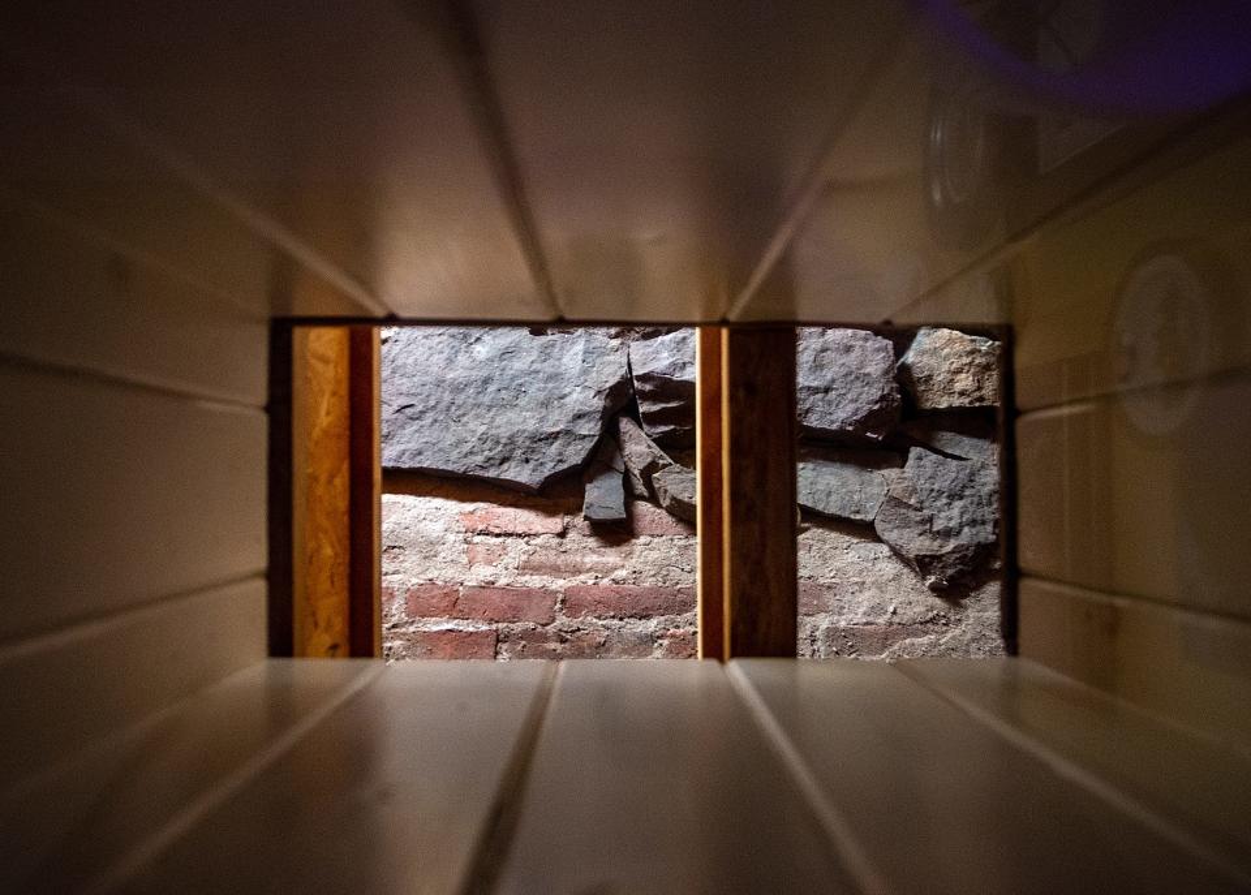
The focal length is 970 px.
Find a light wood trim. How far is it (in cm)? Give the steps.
Position in the image: (334, 493)
Edge pixels: (331, 654), (336, 326)
Apparent size = √((336 - 331)² + (654 - 326)²) = 328 px
Actual size ≈ 43.2 cm
Depth = focal length × actual size / apparent size = 970 × 43.2 / 328 = 127.8 cm
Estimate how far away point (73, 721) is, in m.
0.795
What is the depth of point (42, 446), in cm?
77.8
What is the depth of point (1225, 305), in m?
0.804
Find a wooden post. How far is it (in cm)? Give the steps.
Position in the image: (710, 495)
Edge pixels: (708, 326), (710, 657)
Apparent size = √((710 - 708)² + (657 - 326)²) = 331 px
Actual size ≈ 41.8 cm
Depth = focal length × actual size / apparent size = 970 × 41.8 / 331 = 122.5 cm
